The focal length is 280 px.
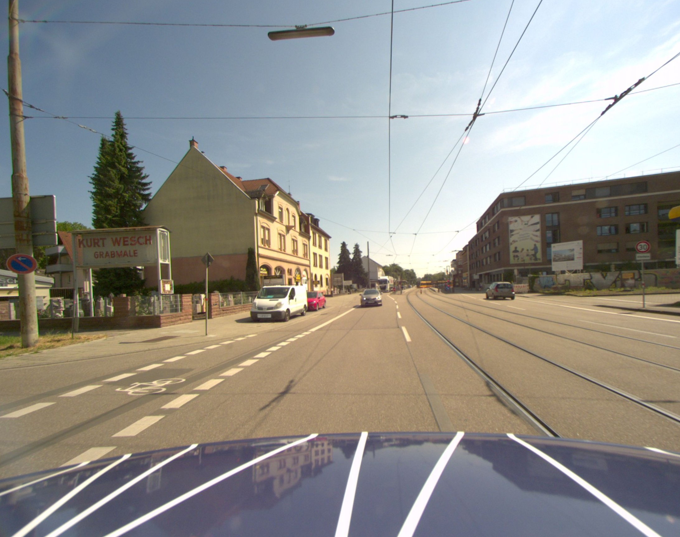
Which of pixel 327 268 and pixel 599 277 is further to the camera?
pixel 327 268

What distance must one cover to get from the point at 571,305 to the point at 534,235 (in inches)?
1450

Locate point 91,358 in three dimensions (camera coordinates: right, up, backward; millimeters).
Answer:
(-6604, -2449, -8054)

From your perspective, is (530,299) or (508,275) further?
(508,275)

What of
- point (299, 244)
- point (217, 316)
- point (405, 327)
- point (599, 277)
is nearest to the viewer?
point (405, 327)

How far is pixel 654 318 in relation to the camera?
10337 millimetres

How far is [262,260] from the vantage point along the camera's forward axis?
29.4 meters

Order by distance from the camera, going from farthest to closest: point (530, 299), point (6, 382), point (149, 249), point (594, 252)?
point (594, 252), point (530, 299), point (149, 249), point (6, 382)

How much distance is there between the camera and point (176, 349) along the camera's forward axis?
28.9 feet

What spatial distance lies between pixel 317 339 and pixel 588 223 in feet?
181

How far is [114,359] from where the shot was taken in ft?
25.5

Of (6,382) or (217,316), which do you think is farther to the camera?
(217,316)

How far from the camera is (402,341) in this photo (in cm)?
819

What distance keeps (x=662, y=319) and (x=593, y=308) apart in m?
5.30

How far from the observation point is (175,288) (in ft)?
92.4

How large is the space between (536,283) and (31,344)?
4100 cm

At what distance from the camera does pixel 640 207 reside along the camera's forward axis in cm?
4179

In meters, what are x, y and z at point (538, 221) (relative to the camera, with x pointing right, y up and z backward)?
(34.53, 8.16, -46.95)

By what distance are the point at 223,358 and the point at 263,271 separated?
76.0 feet

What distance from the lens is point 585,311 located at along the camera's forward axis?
13488 mm

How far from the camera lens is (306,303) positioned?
18471 mm

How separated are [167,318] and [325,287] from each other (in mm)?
37950

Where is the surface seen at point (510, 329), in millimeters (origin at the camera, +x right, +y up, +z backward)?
(5789, -2071, -8998)
